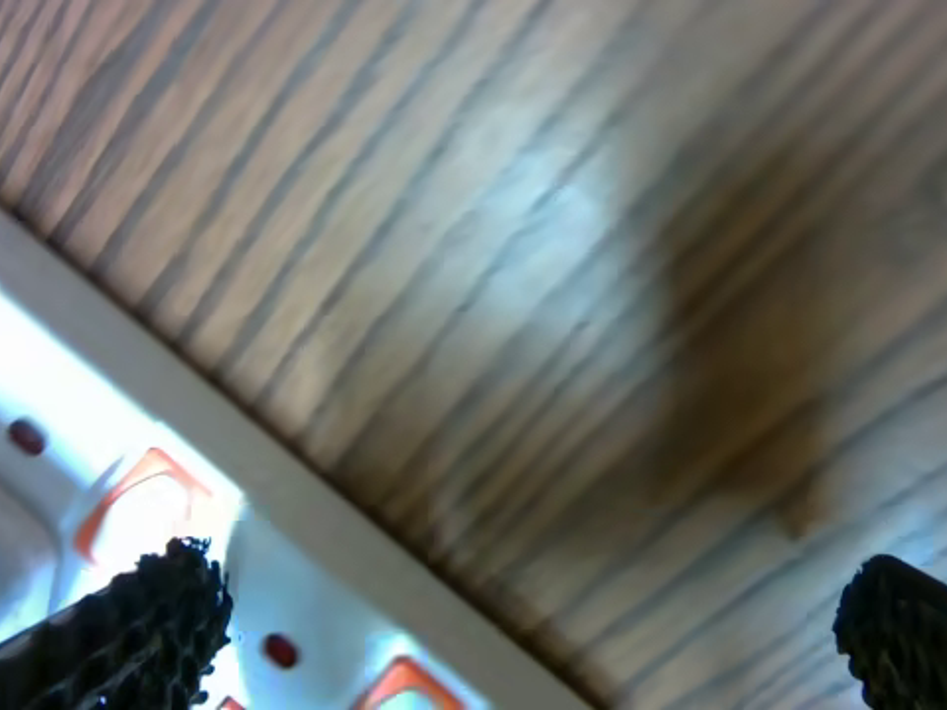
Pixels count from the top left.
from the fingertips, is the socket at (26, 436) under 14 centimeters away Yep.
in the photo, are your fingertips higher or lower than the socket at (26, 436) Lower.
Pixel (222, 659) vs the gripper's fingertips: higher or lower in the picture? Lower.
